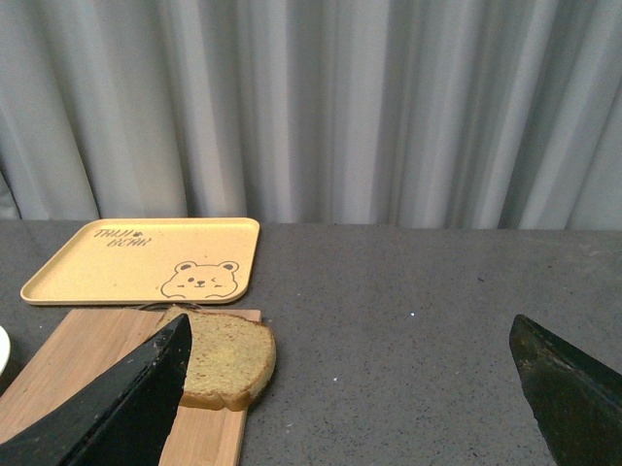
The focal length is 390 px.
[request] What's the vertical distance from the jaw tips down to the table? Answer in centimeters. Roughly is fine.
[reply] 27 centimeters.
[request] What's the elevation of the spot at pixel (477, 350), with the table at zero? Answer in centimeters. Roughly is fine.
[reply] 0 centimeters.
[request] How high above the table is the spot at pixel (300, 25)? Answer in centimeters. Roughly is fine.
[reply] 33 centimeters.
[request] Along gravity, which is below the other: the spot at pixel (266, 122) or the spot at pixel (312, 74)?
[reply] The spot at pixel (266, 122).
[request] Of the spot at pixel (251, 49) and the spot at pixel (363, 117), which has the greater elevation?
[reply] The spot at pixel (251, 49).
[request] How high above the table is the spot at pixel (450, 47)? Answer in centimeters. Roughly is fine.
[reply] 30 centimeters.
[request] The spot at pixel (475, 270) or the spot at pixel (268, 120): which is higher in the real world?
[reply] The spot at pixel (268, 120).
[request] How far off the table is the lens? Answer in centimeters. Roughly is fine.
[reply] 34 centimeters.
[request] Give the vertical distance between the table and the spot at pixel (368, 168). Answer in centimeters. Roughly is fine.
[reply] 11 centimeters.
